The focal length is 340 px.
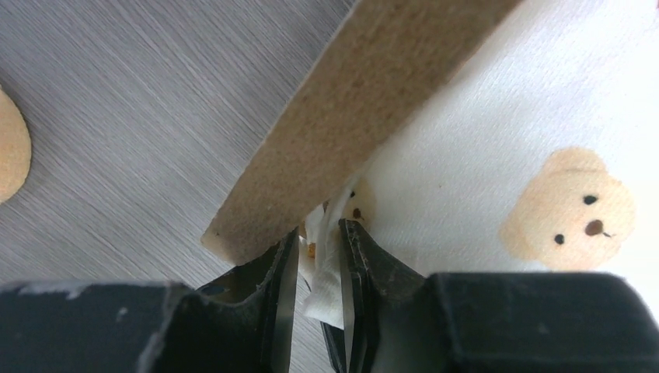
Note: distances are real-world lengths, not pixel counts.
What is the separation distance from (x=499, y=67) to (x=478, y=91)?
1.5 centimetres

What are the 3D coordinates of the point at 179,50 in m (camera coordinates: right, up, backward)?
(-0.113, 0.103, -0.250)

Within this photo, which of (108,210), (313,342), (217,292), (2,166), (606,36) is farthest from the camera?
(313,342)

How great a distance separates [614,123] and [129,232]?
0.331m

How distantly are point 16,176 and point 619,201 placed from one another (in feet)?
1.260

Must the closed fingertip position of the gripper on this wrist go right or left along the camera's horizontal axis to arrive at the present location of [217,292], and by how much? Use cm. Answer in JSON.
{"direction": "left", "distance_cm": 2.2}

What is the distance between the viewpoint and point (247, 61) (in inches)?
10.14

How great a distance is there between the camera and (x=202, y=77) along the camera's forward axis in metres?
0.255

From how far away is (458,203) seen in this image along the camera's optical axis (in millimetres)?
180

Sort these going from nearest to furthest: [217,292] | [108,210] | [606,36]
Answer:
[217,292] < [606,36] < [108,210]

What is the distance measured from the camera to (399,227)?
0.182m

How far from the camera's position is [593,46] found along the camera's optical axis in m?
0.164

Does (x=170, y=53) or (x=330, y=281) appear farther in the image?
(x=170, y=53)

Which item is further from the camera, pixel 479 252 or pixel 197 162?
pixel 197 162

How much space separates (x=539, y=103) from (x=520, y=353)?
177 mm

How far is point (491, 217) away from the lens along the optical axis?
180 millimetres

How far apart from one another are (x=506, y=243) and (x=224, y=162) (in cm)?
20.7

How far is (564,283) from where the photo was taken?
3.5 centimetres

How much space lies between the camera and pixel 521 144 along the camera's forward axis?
17.4cm

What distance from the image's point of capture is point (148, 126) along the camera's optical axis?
0.257m

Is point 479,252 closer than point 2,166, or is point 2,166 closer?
point 479,252

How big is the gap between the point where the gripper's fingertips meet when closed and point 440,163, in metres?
0.075

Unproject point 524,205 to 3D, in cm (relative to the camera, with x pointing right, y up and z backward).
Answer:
(10.3, -1.0, -17.7)

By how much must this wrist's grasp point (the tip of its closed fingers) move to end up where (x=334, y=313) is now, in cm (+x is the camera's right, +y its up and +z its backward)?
(0.6, -4.5, -1.8)

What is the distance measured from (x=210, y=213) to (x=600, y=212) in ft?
0.850

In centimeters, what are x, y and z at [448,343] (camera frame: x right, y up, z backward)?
(1.3, -1.7, -3.6)

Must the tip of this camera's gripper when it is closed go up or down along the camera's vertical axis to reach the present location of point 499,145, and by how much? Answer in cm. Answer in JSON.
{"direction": "up", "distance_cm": 4.0}
